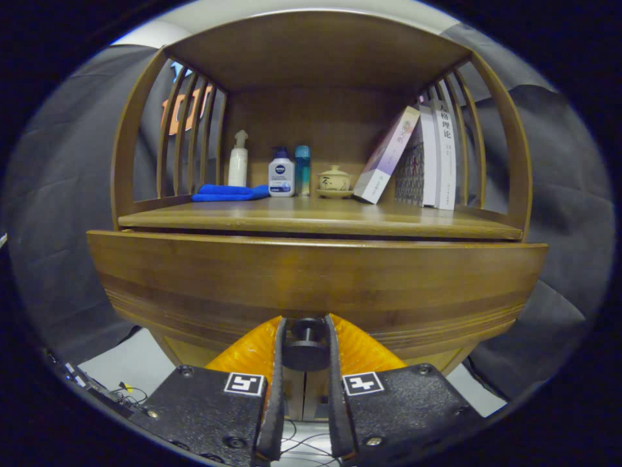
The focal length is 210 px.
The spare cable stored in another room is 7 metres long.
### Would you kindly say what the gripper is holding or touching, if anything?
The gripper's fingers are around a dark round knob on the front of the wooden furniture.

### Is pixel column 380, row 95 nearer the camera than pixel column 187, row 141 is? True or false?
false

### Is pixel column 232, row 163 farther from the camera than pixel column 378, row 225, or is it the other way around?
pixel column 232, row 163

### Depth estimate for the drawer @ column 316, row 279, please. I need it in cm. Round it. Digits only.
16

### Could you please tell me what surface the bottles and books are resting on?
A wooden shelf

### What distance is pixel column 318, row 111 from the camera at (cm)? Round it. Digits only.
44

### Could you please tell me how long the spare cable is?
7 metres

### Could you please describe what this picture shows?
A fisheye view shows a gripper at the front of a wooden cabinet, with bottles, a blue cloth, a small lidded pot and some books on the shelf above.

